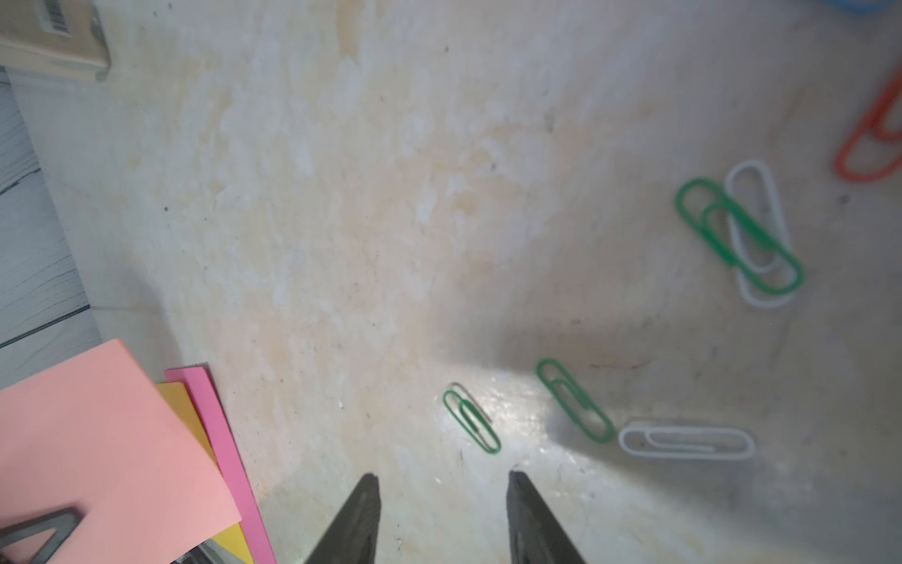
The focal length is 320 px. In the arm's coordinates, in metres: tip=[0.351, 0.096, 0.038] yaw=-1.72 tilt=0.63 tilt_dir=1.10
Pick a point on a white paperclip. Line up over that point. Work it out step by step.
White paperclip: at (684, 451)
Spot straight below the gripper: (487, 432)
Gap right in the image ≈ 0.056 m
Gap up in the image ≈ 0.019 m (as if seen from straight overhead; perspective puts the point's pixel below the landing spot)
Image right, in the arm's axes = (cos(yaw), sin(yaw)) = (cos(-1.72), sin(-1.72)) = (-0.149, -0.989)
Image up, in the arm's axes = (-sin(yaw), cos(yaw)) = (0.989, -0.149)
Move = gap right × image right + gap up × image up = 0.056 × (-0.149, -0.989) + 0.019 × (0.989, -0.149) = (0.010, -0.058) m
Target = tip + move = (0.351, 0.096) + (0.010, -0.058) = (0.361, 0.038) m
Distance to move = √(0.010² + (-0.058)²) = 0.059 m
Lined up before the move (within 0.02 m)? 0.059 ≥ 0.02, so no
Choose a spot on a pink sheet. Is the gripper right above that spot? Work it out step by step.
Pink sheet: at (98, 449)
Spot straight below the gripper: (487, 432)
Gap right in the image ≈ -0.341 m
Gap up in the image ≈ -0.121 m
Image right, in the arm's axes = (cos(yaw), sin(yaw)) = (cos(-1.72), sin(-1.72)) = (-0.149, -0.989)
Image up, in the arm's axes = (-sin(yaw), cos(yaw)) = (0.989, -0.149)
Move = gap right × image right + gap up × image up = -0.341 × (-0.149, -0.989) + (-0.121) × (0.989, -0.149) = (-0.069, 0.355) m
Target = tip + move = (0.351, 0.096) + (-0.069, 0.355) = (0.282, 0.451) m
Distance to move = √((-0.069)² + 0.355²) = 0.362 m
Lined up (within 0.02 m)? 0.362 ≥ 0.02, so no
